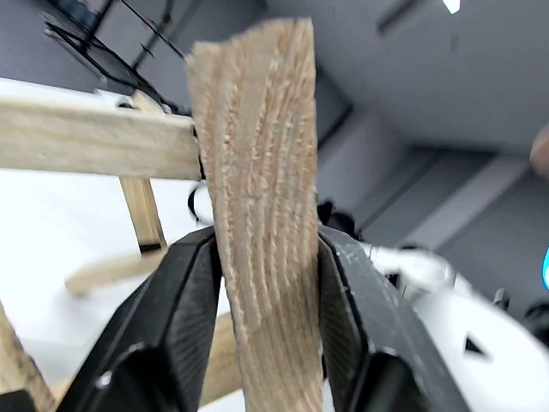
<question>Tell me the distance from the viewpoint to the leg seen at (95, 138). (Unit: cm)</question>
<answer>Looks like 8.9 cm.</answer>
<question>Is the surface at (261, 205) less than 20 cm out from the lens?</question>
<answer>yes</answer>
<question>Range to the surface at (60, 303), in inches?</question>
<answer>Somewhere near 10.7 in.</answer>
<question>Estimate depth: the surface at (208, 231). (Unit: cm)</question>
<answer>8.8 cm.</answer>
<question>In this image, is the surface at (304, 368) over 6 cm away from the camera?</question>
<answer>yes</answer>
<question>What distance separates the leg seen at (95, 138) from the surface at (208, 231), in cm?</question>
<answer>Close to 5.0 cm.</answer>
